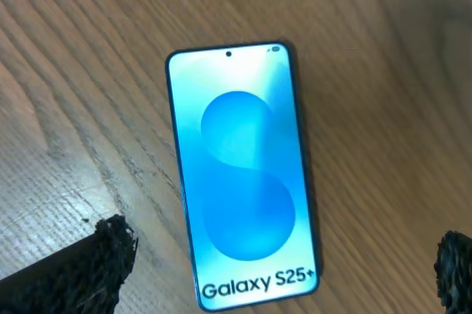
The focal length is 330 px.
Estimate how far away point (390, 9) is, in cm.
22.7
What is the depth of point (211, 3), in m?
0.207
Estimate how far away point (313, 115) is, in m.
0.217
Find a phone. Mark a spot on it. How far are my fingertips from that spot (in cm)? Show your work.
Where the fingertips would meet: at (281, 249), depth ~ 9.5 cm
Phone: at (232, 87), depth ~ 20.0 cm
Ahead = object depth - fingertip depth = 20.0 - 9.5 = 10.5 cm
Right of the fingertips ~ -3.1 cm
Down from the fingertips ~ -6.2 cm
Straight-line distance = sqrt(ahead**2 + right**2 + down**2) = sqrt(10.5**2 + (-3.1)**2 + (-6.2)**2) = 12.6 cm
